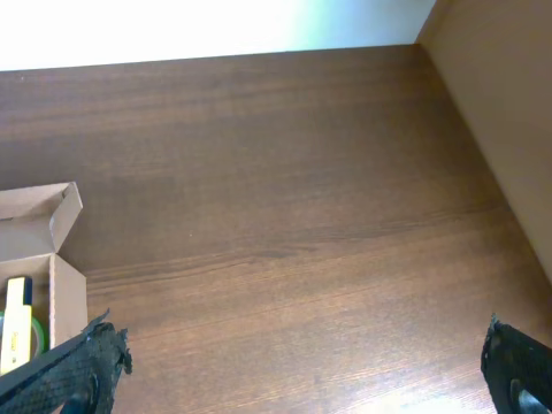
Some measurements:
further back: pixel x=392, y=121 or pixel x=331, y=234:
Pixel x=392, y=121
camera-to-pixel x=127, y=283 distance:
52.6cm
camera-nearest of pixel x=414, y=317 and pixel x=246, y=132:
Pixel x=414, y=317
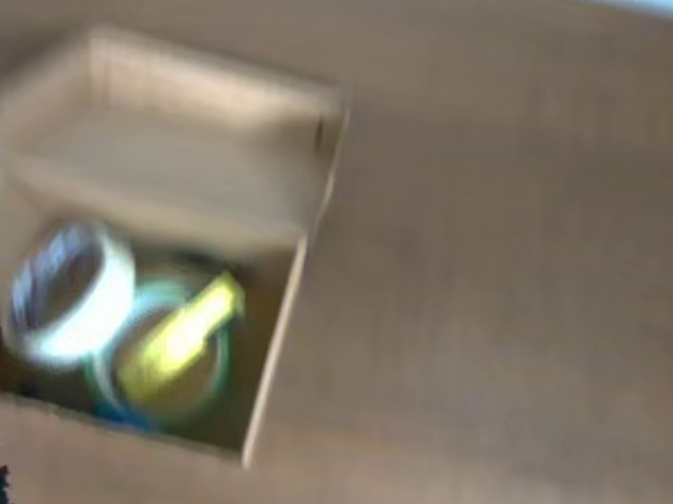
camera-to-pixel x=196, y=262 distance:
53.1cm
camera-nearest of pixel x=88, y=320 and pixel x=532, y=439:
Pixel x=88, y=320
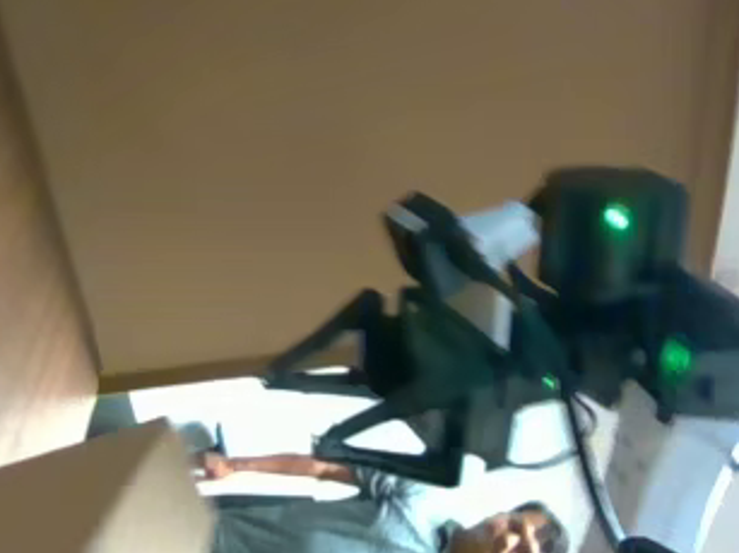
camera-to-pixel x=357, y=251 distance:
98.8cm
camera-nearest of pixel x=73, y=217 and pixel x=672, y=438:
Pixel x=672, y=438
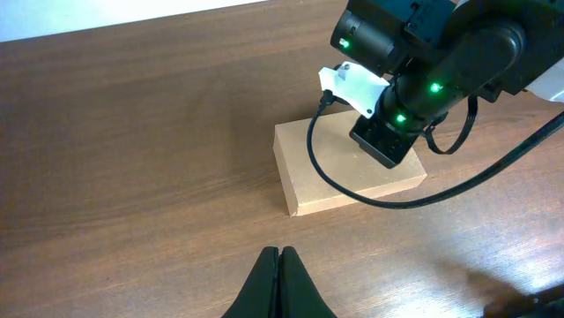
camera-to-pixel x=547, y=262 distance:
51.1cm
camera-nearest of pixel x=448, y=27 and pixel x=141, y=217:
Pixel x=448, y=27
